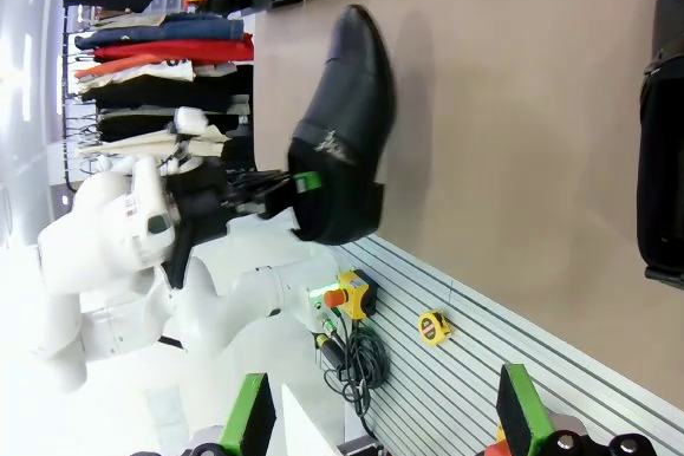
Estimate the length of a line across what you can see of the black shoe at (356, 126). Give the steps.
Actual span ≈ 9.8 cm
Endpoints: (302, 119), (389, 131)
Span in the image = √((389 − 302)² + (131 − 119)²) = 88 px
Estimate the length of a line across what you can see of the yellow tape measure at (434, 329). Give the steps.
Actual span ≈ 5.7 cm
Endpoints: (426, 312), (440, 341)
Span in the image = √((440 − 426)² + (341 − 312)²) = 32 px
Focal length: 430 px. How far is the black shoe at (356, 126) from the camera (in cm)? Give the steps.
Distance = focal length × actual span ÷ span in the image = 430 × 9.8 ÷ 88 = 47.9 cm
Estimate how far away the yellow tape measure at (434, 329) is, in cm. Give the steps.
Distance = focal length × actual span ÷ span in the image = 430 × 5.7 ÷ 32 = 76.6 cm
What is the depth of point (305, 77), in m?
0.726
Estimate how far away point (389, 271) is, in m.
0.860
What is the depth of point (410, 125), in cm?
50.5
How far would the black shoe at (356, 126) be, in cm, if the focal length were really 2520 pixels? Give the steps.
Distance = focal length × actual span ÷ span in the image = 2520 × 9.8 ÷ 88 = 280.6 cm
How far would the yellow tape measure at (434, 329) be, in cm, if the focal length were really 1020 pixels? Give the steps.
Distance = focal length × actual span ÷ span in the image = 1020 × 5.7 ÷ 32 = 181.7 cm
